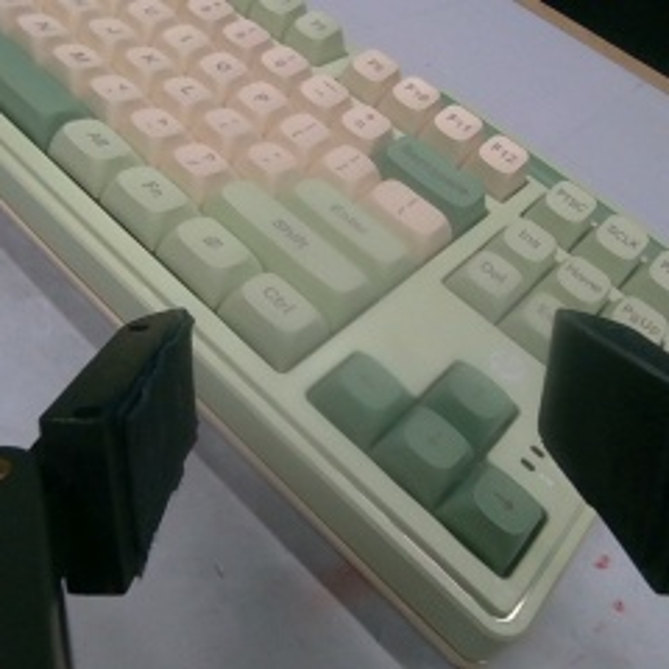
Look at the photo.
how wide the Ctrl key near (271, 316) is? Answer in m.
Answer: Approx. 0.022 m
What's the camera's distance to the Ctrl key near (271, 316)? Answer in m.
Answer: Approx. 0.142 m
